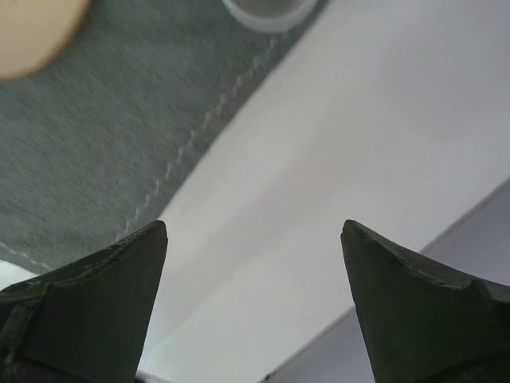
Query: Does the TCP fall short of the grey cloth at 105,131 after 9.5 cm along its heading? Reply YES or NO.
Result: YES
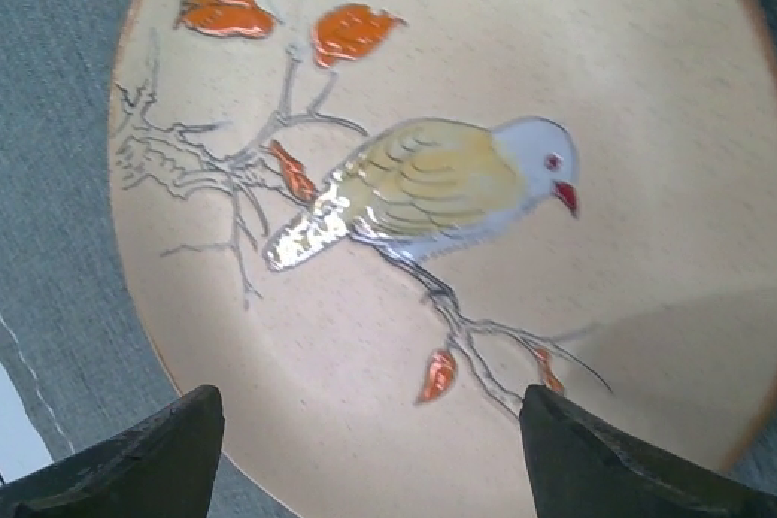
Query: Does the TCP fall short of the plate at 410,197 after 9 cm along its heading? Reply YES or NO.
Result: NO
